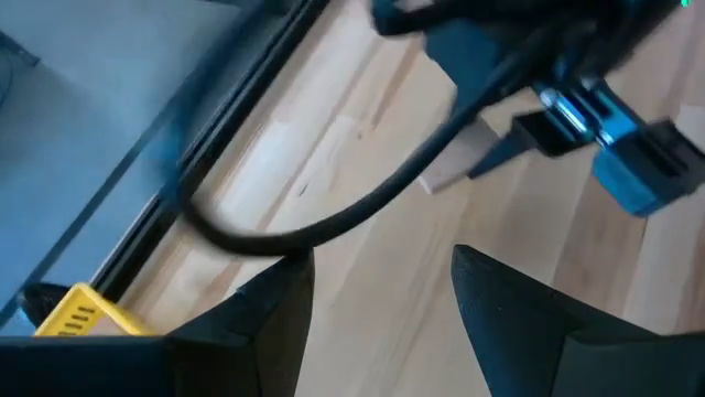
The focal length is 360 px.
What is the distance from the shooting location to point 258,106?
14.97 inches

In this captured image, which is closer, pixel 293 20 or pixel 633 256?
pixel 633 256

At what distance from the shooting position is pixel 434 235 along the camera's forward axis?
0.904 ft

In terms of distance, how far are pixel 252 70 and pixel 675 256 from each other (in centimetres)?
40.3

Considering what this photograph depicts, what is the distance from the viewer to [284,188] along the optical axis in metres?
0.327

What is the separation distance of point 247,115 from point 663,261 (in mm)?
373

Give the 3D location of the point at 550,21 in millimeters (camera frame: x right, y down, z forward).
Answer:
(80, -73, 144)

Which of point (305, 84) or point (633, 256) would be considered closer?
point (633, 256)

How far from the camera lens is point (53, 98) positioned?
196.9cm

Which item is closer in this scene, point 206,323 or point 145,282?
point 206,323

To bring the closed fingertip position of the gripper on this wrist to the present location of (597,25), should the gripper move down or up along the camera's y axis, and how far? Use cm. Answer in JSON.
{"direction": "up", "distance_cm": 8.7}

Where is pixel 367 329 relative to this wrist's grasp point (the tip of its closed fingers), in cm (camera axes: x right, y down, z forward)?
(-0.1, 7.3, 14.8)

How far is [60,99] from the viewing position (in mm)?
1949

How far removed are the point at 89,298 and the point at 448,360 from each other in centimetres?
26.7

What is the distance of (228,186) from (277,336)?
29.7 cm

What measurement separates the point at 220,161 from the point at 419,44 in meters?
0.235

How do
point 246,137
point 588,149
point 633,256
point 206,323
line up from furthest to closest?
point 246,137 → point 588,149 → point 633,256 → point 206,323

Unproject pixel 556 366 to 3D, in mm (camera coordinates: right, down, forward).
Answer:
(35, 28, 61)

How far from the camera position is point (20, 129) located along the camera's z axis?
6.279 ft

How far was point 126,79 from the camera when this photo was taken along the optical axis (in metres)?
1.894

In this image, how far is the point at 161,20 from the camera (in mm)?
2066

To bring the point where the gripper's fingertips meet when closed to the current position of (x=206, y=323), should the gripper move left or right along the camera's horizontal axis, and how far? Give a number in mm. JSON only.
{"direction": "left", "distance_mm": 36}

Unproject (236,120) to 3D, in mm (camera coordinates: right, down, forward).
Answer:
(-124, -85, 372)

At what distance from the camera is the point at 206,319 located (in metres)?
0.064

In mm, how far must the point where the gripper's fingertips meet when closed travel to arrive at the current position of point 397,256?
169

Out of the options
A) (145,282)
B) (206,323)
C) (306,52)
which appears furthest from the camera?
(306,52)

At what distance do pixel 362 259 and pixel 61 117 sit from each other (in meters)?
2.298
